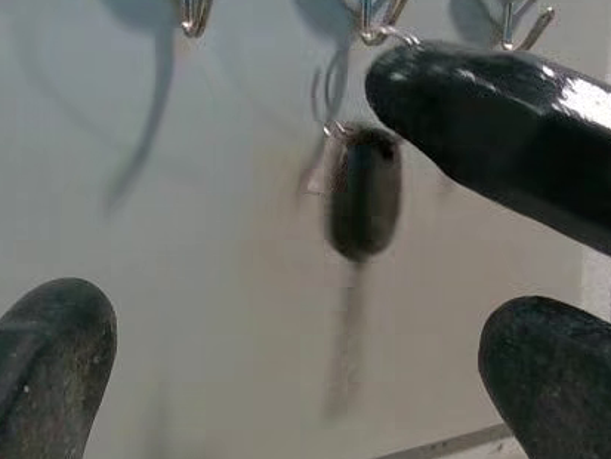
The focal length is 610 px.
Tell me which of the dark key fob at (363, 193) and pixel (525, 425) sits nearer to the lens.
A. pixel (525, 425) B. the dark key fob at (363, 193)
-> A
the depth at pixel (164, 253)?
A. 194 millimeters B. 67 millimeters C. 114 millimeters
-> A
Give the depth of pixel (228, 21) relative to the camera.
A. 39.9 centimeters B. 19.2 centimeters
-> B
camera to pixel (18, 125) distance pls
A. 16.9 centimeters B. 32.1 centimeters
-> A
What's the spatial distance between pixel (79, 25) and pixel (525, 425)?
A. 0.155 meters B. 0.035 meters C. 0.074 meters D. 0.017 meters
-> A
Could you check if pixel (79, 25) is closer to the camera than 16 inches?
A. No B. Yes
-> B
